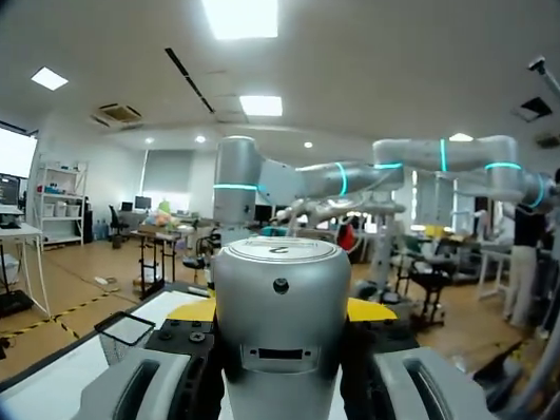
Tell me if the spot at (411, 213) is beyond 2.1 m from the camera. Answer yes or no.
yes
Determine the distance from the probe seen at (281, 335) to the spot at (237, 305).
approximately 0.02 m
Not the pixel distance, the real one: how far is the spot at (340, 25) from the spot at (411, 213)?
approximately 4.54 m
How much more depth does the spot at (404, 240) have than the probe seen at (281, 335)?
approximately 2.17 m
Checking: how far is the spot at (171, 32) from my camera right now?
approximately 1.42 m
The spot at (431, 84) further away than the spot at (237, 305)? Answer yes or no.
yes
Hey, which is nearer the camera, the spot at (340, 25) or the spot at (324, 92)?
the spot at (340, 25)
